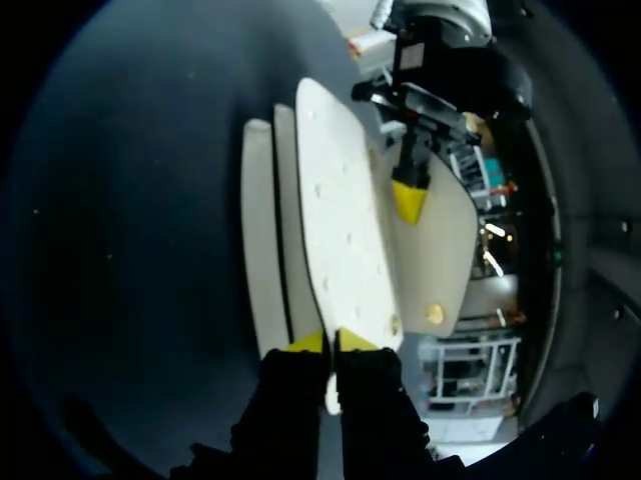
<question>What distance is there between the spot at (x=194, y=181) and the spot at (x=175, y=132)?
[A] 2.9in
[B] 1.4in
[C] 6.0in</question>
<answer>B</answer>
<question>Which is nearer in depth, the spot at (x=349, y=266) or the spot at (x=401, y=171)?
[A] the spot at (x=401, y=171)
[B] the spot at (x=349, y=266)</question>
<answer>B</answer>
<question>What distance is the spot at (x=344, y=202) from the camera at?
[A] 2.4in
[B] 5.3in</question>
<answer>B</answer>
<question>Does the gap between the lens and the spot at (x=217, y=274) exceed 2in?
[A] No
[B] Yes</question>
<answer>B</answer>
